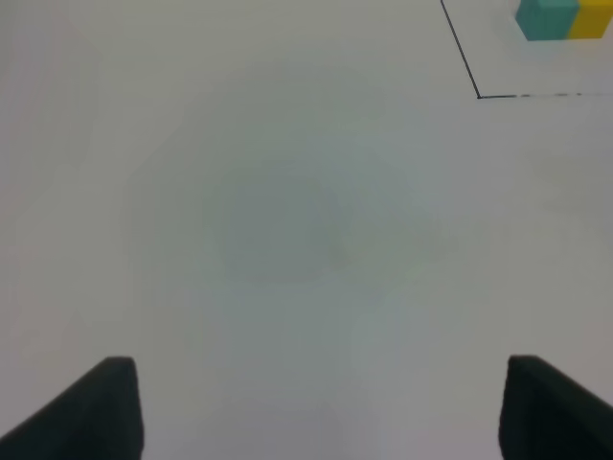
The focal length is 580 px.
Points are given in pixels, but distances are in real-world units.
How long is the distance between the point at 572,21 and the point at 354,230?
1.069 ft

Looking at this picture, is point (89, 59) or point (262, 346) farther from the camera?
point (89, 59)

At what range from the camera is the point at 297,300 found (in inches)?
15.61

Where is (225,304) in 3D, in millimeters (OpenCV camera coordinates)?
(-58, 48, 392)

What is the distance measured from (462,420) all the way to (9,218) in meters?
0.342

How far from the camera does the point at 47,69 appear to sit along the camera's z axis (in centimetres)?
52.7

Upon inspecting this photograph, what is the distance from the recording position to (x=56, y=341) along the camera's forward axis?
0.371m

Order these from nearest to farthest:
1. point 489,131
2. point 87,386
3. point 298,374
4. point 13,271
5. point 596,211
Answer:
point 87,386 < point 298,374 < point 13,271 < point 596,211 < point 489,131

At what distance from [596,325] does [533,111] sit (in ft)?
0.693

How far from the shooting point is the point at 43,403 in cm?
34.7

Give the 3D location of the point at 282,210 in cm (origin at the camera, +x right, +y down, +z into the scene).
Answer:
(-2.3, -1.8, 44.3)

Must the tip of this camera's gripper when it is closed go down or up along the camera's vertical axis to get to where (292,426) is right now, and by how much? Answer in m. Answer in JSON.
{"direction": "down", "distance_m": 0.084}

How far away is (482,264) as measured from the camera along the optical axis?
42.0 centimetres

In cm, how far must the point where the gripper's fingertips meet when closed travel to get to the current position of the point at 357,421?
24.0

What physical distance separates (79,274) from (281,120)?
0.683 ft

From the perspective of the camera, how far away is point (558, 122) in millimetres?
513

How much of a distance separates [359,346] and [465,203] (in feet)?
0.497

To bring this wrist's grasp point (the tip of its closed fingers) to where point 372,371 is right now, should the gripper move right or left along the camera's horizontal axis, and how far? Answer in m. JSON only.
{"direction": "right", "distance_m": 0.035}

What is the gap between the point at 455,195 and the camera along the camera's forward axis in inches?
18.07

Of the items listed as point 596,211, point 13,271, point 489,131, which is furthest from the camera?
point 489,131

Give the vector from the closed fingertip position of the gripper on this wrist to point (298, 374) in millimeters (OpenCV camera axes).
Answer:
(-12, 58, 241)

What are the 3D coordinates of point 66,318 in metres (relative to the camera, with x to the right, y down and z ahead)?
(-0.159, 0.055, 0.381)

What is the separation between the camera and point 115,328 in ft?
1.241

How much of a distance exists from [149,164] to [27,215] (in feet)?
0.316

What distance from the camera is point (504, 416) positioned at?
122 mm

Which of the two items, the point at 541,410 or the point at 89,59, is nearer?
the point at 541,410
